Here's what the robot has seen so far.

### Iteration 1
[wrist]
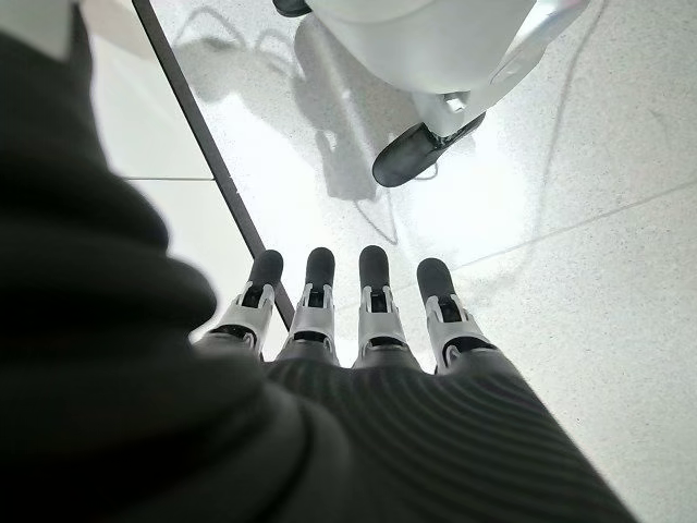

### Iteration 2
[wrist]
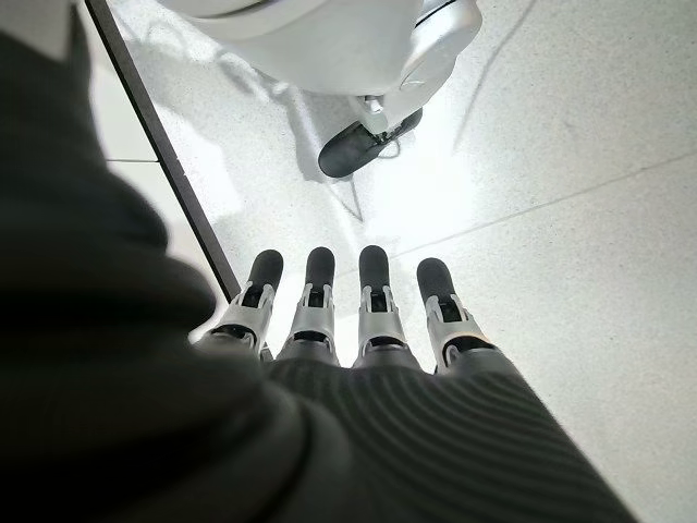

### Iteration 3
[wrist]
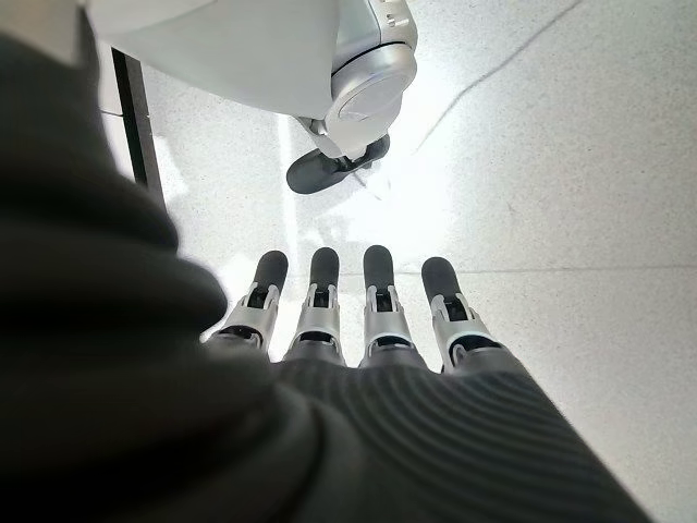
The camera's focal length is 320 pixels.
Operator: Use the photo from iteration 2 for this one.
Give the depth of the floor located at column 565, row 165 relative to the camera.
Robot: Maybe 52cm.
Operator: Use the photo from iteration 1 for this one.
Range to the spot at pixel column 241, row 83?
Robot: Maybe 56cm.
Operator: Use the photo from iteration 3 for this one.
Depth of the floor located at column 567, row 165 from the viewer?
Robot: 50cm, roughly.
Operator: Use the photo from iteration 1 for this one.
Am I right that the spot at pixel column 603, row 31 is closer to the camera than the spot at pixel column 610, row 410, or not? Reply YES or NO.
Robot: YES
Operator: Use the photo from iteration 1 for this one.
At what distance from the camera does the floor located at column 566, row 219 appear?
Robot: Roughly 49cm from the viewpoint.
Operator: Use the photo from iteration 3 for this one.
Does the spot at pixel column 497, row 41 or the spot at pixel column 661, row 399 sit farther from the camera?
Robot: The more distant is the spot at pixel column 661, row 399.
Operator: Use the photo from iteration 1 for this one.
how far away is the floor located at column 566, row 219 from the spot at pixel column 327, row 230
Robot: Around 37cm, point to point.
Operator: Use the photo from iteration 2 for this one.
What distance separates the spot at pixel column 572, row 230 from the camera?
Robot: 54cm from the camera.
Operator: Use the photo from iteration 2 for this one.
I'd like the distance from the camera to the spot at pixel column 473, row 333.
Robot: Approximately 9cm.
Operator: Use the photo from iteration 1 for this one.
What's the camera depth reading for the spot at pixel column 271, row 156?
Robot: 57cm from the camera.
